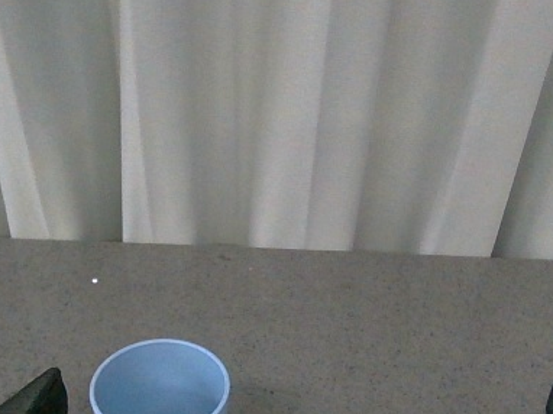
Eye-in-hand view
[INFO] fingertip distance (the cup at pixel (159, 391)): 29.8 cm
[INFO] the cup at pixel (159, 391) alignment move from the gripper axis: 6.7 cm to the left, then 19.4 cm down
